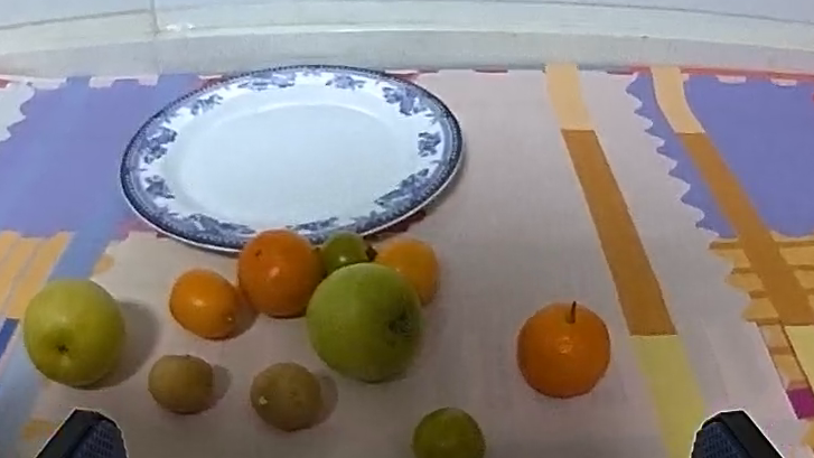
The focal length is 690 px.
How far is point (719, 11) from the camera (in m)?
0.51
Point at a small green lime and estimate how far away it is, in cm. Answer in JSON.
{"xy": [445, 442], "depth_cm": 24.8}
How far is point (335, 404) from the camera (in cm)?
28.7
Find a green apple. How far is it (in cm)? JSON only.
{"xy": [364, 316], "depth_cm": 27.6}
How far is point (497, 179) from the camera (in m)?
0.42
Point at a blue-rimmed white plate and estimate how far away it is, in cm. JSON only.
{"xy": [308, 149], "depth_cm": 44.9}
